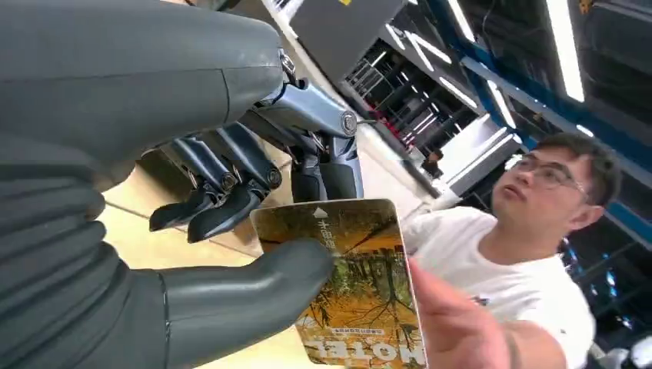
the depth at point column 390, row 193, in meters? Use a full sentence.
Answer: Seen from the camera, point column 390, row 193 lies at a depth of 0.530 m.
